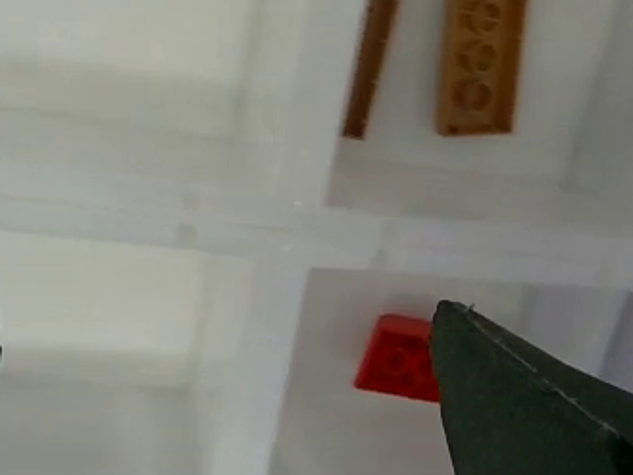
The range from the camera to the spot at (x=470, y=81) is 0.32 meters.
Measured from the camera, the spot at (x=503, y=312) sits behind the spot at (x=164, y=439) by 0.07 meters.
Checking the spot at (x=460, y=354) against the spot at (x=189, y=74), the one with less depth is the spot at (x=460, y=354).
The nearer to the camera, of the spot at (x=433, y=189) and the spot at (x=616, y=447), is the spot at (x=616, y=447).
